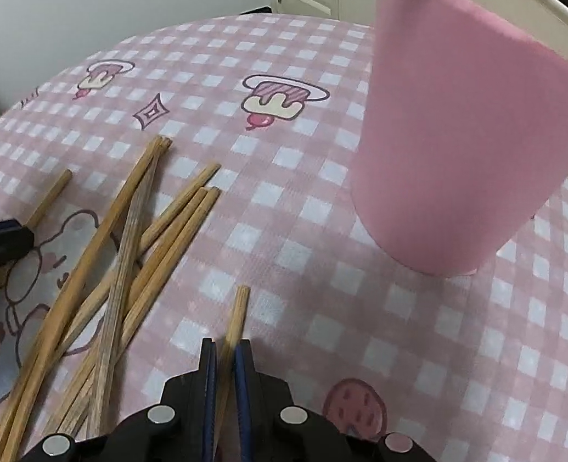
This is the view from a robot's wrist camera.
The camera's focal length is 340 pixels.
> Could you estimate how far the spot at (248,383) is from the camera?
That's 3.6 in.
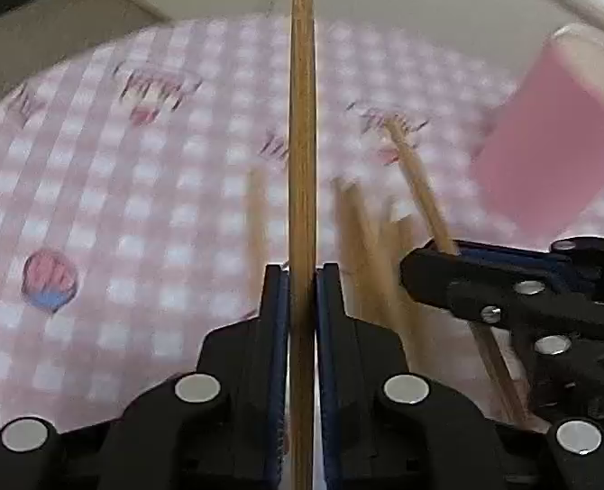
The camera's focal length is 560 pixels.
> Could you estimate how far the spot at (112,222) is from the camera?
That's 10.5 in.
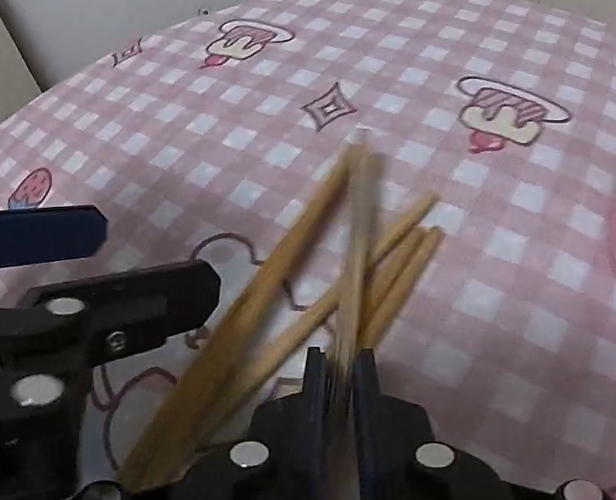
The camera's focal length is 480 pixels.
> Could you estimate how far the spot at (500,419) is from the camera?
That's 4.8 in.
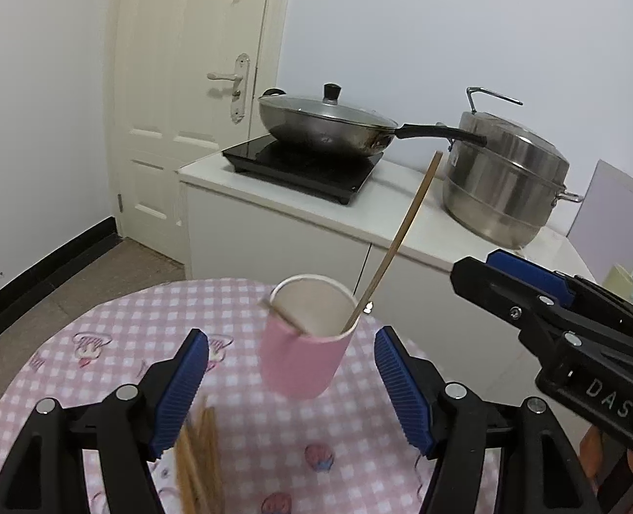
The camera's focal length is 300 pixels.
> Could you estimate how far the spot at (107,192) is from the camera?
That's 55.0 in.
